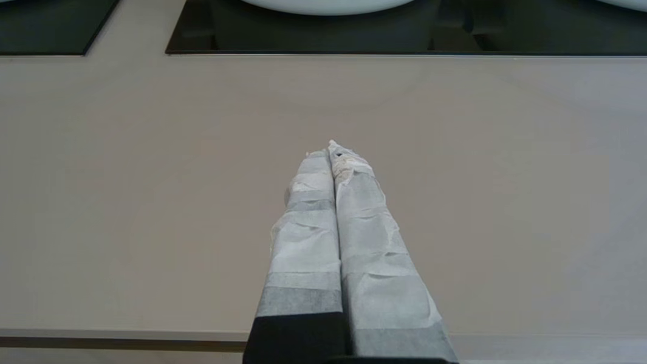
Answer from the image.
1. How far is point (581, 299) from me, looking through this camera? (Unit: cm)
Roughly 23.7 centimeters.
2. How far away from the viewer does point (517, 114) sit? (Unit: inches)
Roughly 13.0 inches from the viewpoint.
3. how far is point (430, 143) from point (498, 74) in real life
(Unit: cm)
About 11.3 centimeters apart.
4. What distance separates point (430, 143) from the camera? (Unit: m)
Roughly 0.308 meters from the viewpoint.
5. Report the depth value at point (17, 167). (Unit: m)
About 0.289 meters.
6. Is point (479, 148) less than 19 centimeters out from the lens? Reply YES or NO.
NO
